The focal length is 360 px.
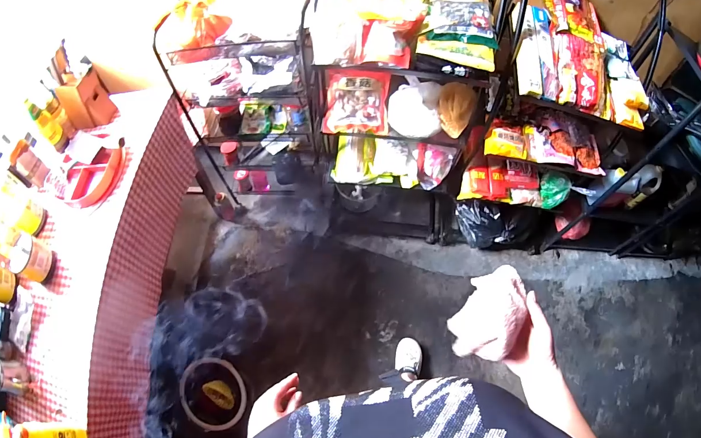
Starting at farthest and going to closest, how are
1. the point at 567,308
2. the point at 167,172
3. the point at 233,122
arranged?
the point at 567,308 → the point at 233,122 → the point at 167,172

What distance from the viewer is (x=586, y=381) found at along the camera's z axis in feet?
4.129

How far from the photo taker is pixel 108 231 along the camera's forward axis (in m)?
0.749

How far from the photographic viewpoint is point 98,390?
619 millimetres

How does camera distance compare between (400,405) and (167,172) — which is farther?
(167,172)

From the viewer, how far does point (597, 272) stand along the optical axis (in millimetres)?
1471

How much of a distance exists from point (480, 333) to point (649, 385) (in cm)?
172.2

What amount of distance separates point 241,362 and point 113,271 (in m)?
0.745

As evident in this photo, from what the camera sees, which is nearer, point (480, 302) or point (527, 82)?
point (480, 302)

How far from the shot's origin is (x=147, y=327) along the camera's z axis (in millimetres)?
877

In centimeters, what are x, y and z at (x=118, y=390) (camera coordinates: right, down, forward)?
(-61.4, 40.6, 68.3)

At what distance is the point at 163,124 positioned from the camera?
94.0 cm

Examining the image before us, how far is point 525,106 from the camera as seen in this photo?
96.4 centimetres

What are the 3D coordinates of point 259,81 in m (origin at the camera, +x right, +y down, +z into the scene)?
(-0.280, -0.421, 0.995)

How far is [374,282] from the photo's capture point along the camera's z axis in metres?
1.501

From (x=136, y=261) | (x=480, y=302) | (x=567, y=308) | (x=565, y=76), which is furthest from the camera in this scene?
(x=567, y=308)

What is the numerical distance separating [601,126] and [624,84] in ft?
1.073

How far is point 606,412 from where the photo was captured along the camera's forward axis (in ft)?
3.920

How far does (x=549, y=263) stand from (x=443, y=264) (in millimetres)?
548

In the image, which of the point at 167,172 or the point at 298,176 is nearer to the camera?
the point at 167,172

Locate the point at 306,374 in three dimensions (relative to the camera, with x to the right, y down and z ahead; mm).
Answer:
(-187, 616, 1314)

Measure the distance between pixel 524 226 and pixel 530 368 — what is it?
1.063m

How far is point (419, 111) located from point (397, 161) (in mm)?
289
